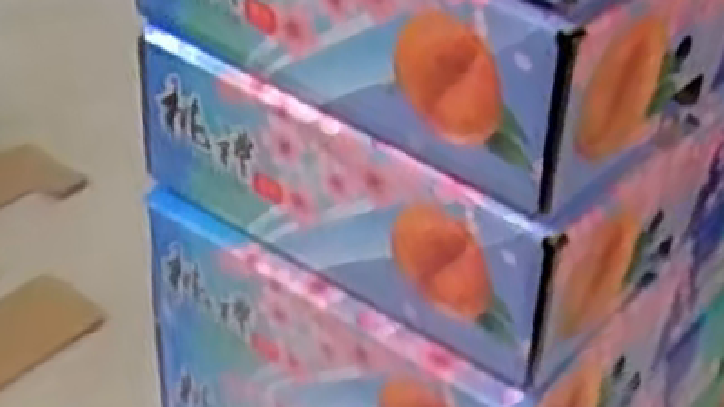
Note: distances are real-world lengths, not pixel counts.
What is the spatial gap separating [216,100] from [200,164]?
4.7 centimetres

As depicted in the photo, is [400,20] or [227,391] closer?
[400,20]

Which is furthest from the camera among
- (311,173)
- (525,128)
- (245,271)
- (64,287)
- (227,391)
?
(64,287)

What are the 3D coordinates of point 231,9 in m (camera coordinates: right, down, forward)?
(-0.059, -0.088, 0.596)

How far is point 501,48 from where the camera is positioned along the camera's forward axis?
499mm

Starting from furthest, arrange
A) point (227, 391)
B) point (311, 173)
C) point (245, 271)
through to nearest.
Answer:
1. point (227, 391)
2. point (245, 271)
3. point (311, 173)

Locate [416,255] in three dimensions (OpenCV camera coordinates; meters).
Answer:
(0.025, 0.023, 0.592)

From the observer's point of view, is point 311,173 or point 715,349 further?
point 715,349

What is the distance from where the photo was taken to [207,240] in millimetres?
690

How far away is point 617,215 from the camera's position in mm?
588

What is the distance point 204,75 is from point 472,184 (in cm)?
16.3

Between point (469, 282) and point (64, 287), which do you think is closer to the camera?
point (469, 282)

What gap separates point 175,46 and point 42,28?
79.5 centimetres

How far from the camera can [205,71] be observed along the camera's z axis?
631 millimetres

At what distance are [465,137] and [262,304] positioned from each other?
20.0cm

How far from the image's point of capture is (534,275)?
551 mm

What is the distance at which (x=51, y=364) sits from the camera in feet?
3.282

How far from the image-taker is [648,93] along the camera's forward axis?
1.819 feet

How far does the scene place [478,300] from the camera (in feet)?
1.910

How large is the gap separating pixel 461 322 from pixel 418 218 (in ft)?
0.173

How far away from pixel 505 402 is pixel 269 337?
0.505ft

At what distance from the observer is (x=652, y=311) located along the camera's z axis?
2.308 feet

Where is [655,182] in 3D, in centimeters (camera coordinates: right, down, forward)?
(14.0, -1.0, 61.0)
